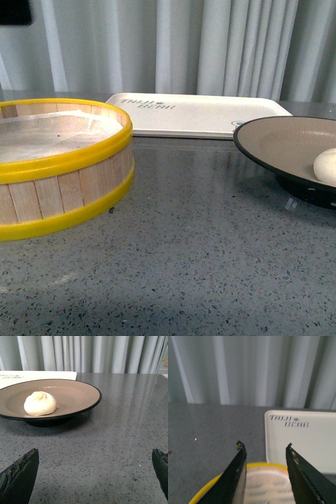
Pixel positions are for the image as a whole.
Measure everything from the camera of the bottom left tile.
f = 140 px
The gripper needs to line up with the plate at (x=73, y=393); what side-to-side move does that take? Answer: Left by 2.6 centimeters
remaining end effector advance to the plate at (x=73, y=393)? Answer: 24.8 centimeters
